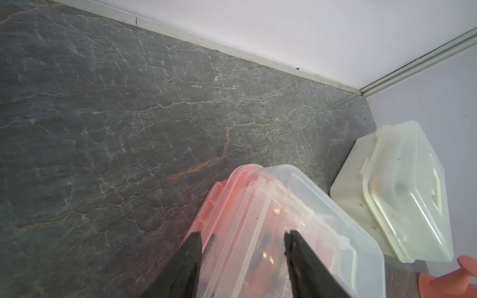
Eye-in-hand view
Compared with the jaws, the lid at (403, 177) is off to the right.
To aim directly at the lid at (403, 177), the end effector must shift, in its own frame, down.
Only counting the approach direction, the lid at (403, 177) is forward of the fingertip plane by 14 centimeters.
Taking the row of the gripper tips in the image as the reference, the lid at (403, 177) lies above it.
